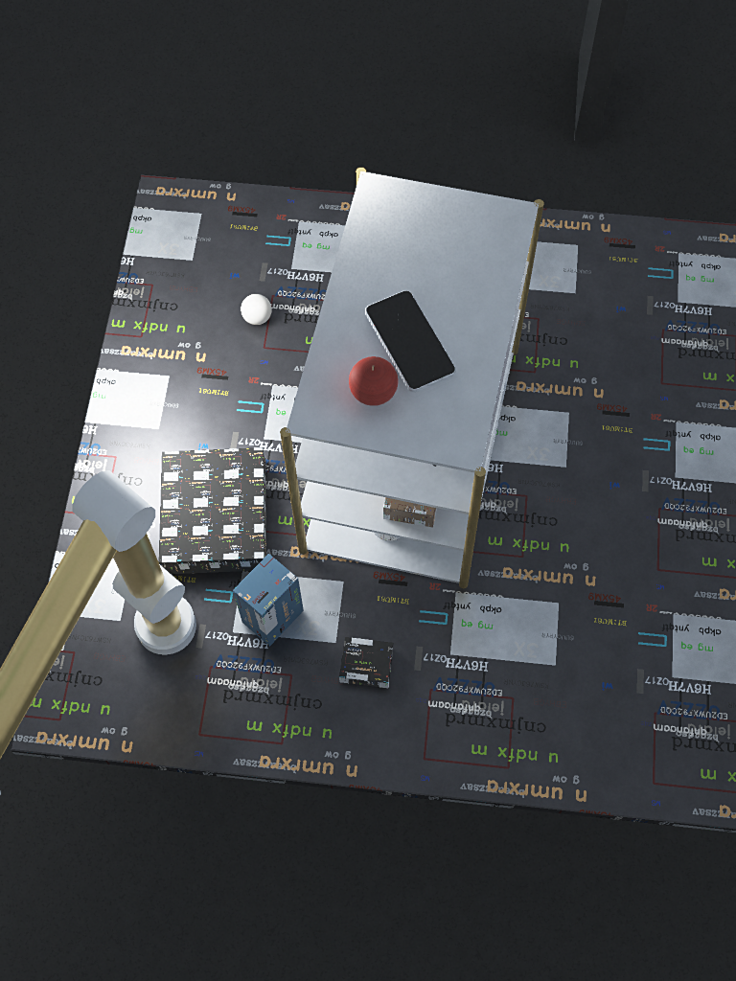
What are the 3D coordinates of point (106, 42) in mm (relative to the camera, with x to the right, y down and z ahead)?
(-746, -1279, 3772)

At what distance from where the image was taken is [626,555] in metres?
2.27

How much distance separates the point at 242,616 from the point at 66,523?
1.228ft

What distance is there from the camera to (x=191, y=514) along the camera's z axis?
2.25 meters

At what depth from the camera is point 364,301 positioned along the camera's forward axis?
1964 millimetres

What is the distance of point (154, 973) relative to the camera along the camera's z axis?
271.6 centimetres

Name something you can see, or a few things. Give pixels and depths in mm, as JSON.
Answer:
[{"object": "ball", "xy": [256, 309], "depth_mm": 2421}, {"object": "phone", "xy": [410, 341], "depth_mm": 1924}]

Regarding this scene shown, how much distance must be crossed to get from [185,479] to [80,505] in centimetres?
51.8

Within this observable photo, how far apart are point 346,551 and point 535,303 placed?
2.016ft

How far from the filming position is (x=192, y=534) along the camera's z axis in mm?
2232

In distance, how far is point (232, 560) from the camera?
221.6 cm

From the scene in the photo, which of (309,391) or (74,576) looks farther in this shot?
(309,391)

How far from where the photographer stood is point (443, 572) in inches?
88.47

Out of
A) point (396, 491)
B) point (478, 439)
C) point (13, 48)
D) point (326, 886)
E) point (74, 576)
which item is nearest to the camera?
point (74, 576)

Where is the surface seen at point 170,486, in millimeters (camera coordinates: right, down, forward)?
(-340, -7, 2270)

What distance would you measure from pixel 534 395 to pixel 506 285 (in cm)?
45.6

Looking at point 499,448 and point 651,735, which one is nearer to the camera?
point 651,735

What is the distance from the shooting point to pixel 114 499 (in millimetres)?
1753
